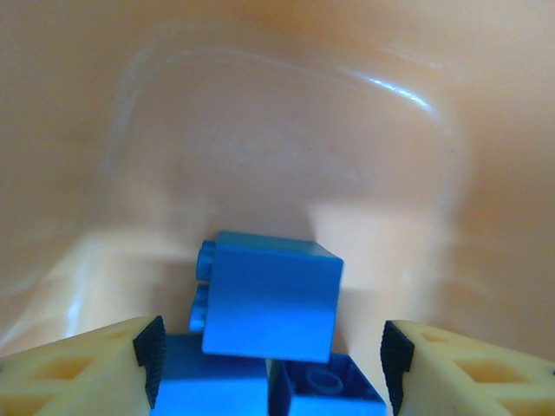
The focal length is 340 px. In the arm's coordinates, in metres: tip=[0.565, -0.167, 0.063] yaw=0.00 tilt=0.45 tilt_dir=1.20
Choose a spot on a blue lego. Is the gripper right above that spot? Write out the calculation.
Blue lego: pixel (269, 299)
Going straight down, the gripper lands at: (271, 327)
Error right in the image ≈ 0.000 m
Error up in the image ≈ 0.008 m
Image right, in the arm's axes = (cos(yaw), sin(yaw)) = (cos(0.00), sin(0.00)) = (1.000, 0.000)
Image up, in the arm's axes = (-sin(yaw), cos(yaw)) = (0.000, 1.000)
Move = error right · image right + error up · image up = 0.000 · (1.000, 0.000) + 0.008 · (0.000, 1.000) = (0.000, 0.008) m
Target = tip + move = (0.565, -0.167) + (0.000, 0.008) = (0.565, -0.159) m
Distance to move = √(0.000² + 0.008²) = 0.008 m
Lined up (within 0.02 m)? 0.008 < 0.02, so yes
